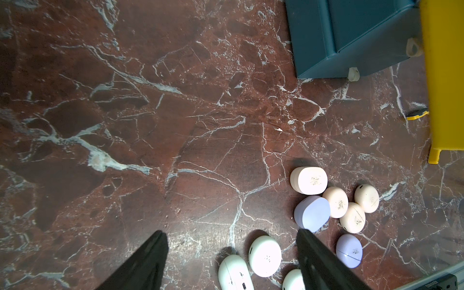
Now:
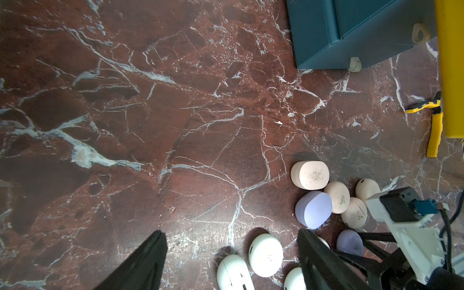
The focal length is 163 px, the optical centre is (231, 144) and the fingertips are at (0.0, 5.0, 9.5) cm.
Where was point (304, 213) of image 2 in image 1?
[302, 216]
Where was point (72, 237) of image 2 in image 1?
[88, 234]
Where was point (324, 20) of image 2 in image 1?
[322, 34]
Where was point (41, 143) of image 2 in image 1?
[62, 148]
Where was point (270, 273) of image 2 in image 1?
[269, 273]
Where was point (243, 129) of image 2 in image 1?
[244, 136]
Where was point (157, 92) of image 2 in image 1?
[165, 102]
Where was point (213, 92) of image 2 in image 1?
[216, 101]
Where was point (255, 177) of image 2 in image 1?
[255, 181]
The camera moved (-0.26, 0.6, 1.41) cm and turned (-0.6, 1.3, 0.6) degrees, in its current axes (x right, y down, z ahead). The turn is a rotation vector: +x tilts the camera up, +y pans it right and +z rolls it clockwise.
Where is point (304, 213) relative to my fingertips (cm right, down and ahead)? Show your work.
Match in image 1: (302, 216)
Lens distortion: small
Without the rotation = (302, 216) rotated by (0.6, -1.3, -0.6) degrees = (298, 213)
Disparity in x = 298 - 304 = -6 px, too small to triangulate
Depth by eye: about 23.7 cm
Right of the camera: about 10.6 cm
Down from the camera: about 9.4 cm
From the fingertips = (right, down, depth) - fingertips = (10.6, 9.4, 23.7) - (0.0, 5.0, 9.5) = (10.6, 4.4, 14.2) cm
Would closing now pinch that exact spot? no
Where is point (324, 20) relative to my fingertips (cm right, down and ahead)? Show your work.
Match in image 1: (322, 34)
Lens distortion: small
Without the rotation = (322, 34) rotated by (0.6, -1.3, -0.6) degrees = (317, 32)
Disparity in y = 32 - 20 = 12 px
Pixels from centre = 32 - 144 = -112 px
Depth = (focal length * move down - pixels from centre * move ahead) / disparity = (163 * 0.6 - (-112) * 1.41) / 12 = (97.8 - (-157.92)) / 12 = 255.72 / 12 = 21.3 cm
Right of the camera: about 12.2 cm
Down from the camera: about -15.3 cm
From the fingertips = (right, down, depth) - fingertips = (12.2, -15.3, 21.3) - (0.0, 5.0, 9.5) = (12.2, -20.3, 11.8) cm
Would closing now pinch that exact spot? no
